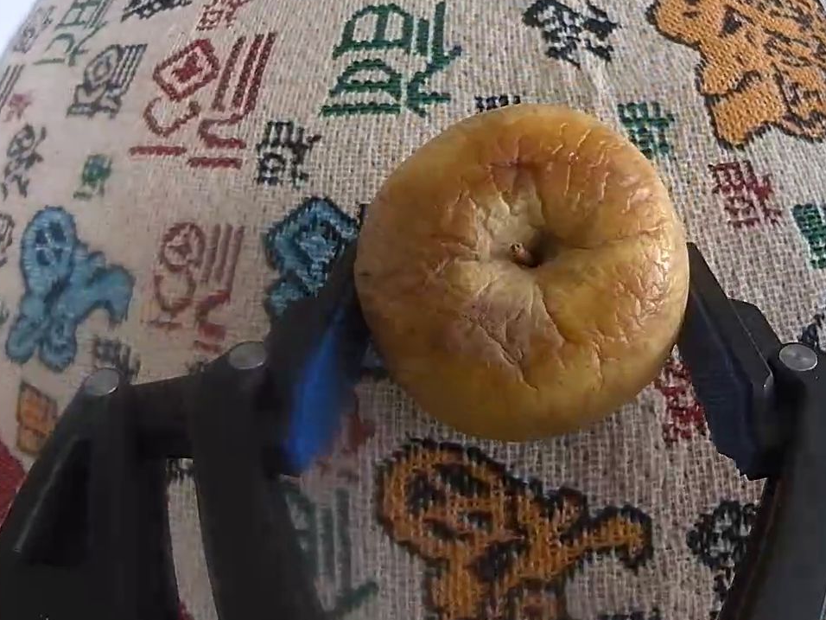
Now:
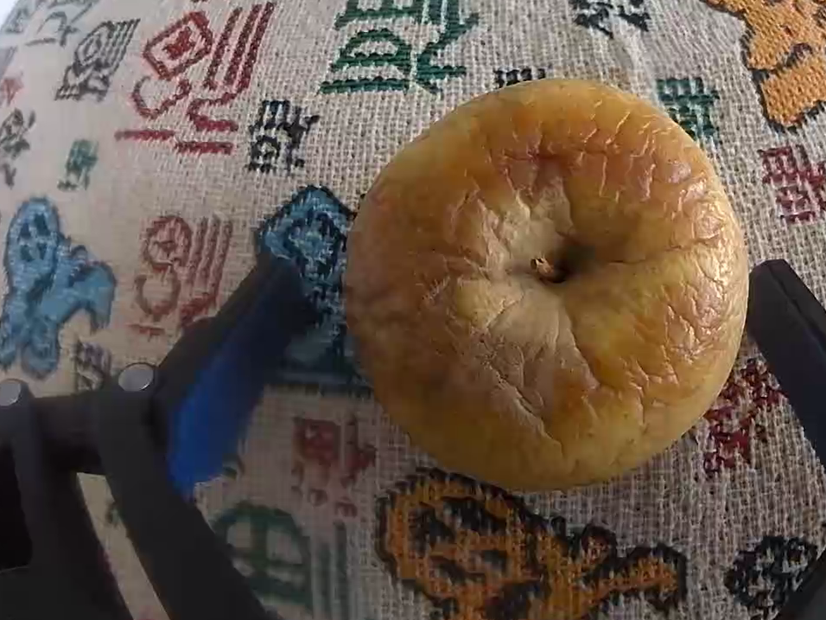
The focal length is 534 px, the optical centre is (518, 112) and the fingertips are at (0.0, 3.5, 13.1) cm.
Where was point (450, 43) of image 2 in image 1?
[436, 73]
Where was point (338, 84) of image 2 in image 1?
[336, 107]
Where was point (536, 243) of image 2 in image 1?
[514, 233]
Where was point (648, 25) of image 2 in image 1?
[612, 57]
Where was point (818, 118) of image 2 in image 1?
[764, 137]
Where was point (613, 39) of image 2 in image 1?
[580, 69]
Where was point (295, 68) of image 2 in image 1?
[297, 93]
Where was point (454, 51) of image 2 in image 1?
[440, 80]
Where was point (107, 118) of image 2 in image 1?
[120, 135]
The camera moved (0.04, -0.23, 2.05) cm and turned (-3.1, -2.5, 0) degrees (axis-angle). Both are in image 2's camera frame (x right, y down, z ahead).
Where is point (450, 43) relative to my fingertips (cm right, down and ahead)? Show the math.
Same point in image 1: (436, 73)
Lens distortion: small
Corrected for the turn = (436, 73) rotated by (3.1, 2.5, 0) degrees = (459, 44)
Disparity in x = 459 - 450 = 9 px, too small to triangulate
Depth ≈ 15.6 cm
Right of the camera = (x - centre x) × depth / focal length = (450 - 518) × 15.6 / 534 = -2.0 cm
Down from the camera = (y - centre y) × depth / focal length = (43 - 112) × 15.6 / 534 = -2.0 cm
From the fingertips = (right, down, depth) - fingertips = (-2.0, -2.0, 15.6) - (0.0, 3.5, 13.1) = (-2.0, -5.5, 2.5) cm
Would the fingertips close on that exact spot? no
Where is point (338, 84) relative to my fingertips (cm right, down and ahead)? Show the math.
Same point in image 1: (336, 107)
Lens distortion: small
Corrected for the turn = (336, 107) rotated by (3.1, 2.5, 0) degrees = (361, 78)
Disparity in x = 361 - 338 = 23 px
Pixels from centre = 361 - 518 = -157 px
Depth = (focal length × move right - pixels from centre × move ahead) / disparity = (534 × 0.04 - (-157) × 2.05) / 23 = (21.36 - (-321.85)) / 23 = 343.21 / 23 = 14.9 cm
Right of the camera ≈ -5.2 cm
Down from the camera ≈ -0.8 cm
From the fingertips = (right, down, depth) - fingertips = (-5.2, -0.8, 14.9) - (0.0, 3.5, 13.1) = (-5.2, -4.3, 1.8) cm
Would the fingertips close on that exact spot? no
